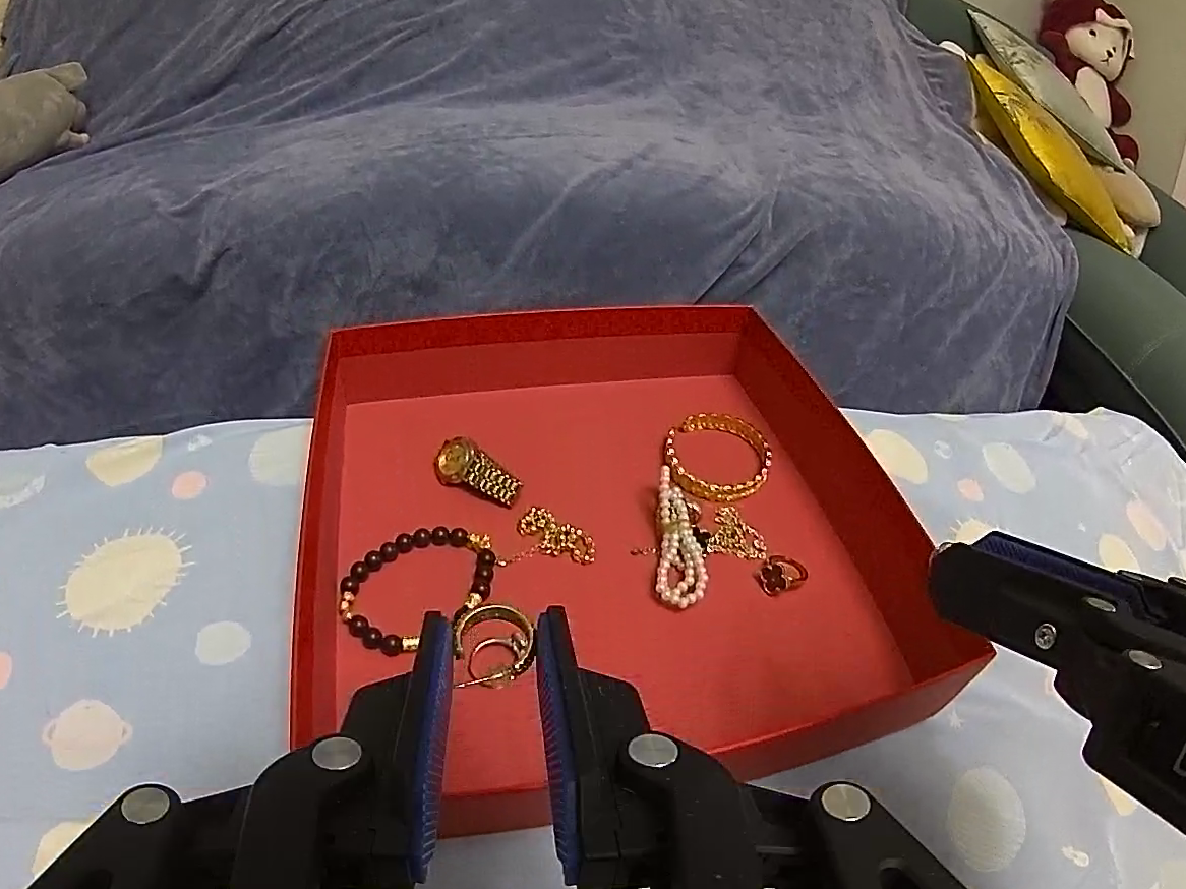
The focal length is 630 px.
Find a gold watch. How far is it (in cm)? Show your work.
Pixel: (476, 468)
Edge pixels: (437, 454), (521, 487)
Apparent size = √((521 - 437)² + (487 - 454)²) = 90 px
Physical size ≈ 4.5 cm
Distance from the camera = focal length × physical size / apparent size = 630 × 4.5 / 90 = 31.5 cm
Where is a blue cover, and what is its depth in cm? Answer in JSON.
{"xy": [476, 130], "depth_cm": 73.5}
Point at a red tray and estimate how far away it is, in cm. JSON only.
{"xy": [863, 715], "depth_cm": 16.9}
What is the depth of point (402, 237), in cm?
66.7
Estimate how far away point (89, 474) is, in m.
0.296
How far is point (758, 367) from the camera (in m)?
0.337
